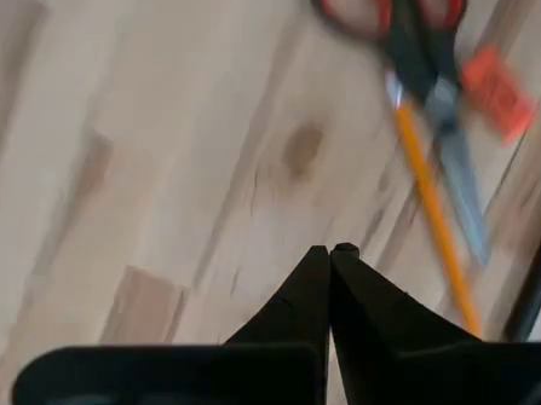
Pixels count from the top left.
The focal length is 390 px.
**What would the orange eraser measure tip to tip? I need it in centimeters. Just the number.**
4.7

**What's the depth to the dark pen? I need it in centimeters. Just the number.**
22.4

**The scissors at (413, 34) from the orange eraser at (501, 100), distance? I need it in centimeters. Just the number.**
5.7

